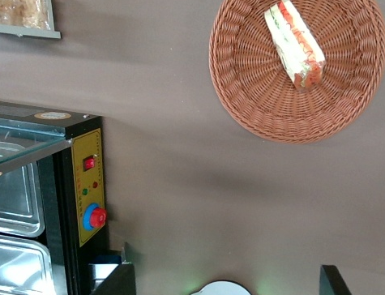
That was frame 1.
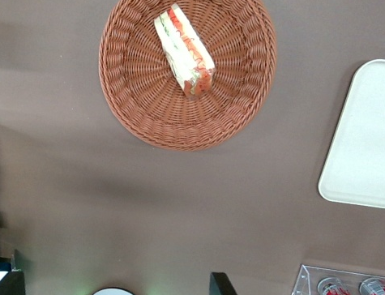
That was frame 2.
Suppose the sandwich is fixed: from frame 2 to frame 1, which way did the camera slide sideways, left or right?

Left

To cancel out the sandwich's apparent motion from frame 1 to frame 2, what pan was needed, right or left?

Left

